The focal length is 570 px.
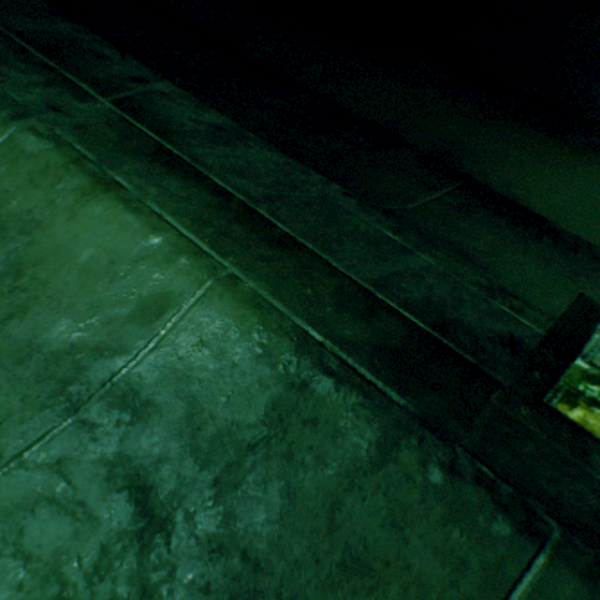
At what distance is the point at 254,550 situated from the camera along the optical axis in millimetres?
1581

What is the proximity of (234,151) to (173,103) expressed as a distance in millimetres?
501

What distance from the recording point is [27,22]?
319cm

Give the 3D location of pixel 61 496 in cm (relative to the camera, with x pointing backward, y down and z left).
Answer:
(-167, 57, 69)

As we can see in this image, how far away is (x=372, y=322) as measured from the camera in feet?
6.37

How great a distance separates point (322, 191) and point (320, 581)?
1.52 metres

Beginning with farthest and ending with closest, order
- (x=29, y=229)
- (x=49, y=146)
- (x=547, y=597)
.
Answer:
(x=49, y=146)
(x=29, y=229)
(x=547, y=597)

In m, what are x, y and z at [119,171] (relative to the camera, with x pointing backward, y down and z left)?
(-2.32, -0.53, 0.74)

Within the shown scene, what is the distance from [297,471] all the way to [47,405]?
0.84m

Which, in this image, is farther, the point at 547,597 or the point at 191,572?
the point at 191,572

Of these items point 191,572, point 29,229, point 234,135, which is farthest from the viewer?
point 234,135

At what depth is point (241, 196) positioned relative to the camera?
91.7 inches

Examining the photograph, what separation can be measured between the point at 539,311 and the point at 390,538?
107cm

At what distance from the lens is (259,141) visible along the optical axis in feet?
8.74

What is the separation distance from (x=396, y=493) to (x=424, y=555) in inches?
6.6

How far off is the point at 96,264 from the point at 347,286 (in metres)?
0.92

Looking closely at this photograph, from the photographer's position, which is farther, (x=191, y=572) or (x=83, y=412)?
(x=83, y=412)

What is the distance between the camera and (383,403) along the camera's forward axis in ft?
5.61

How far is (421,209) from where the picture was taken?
9.81 ft

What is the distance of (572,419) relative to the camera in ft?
4.85

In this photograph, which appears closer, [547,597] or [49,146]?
[547,597]

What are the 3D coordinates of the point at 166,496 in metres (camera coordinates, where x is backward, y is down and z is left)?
(-1.67, 0.57, 0.39)

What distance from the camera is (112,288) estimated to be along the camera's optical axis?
2029 millimetres
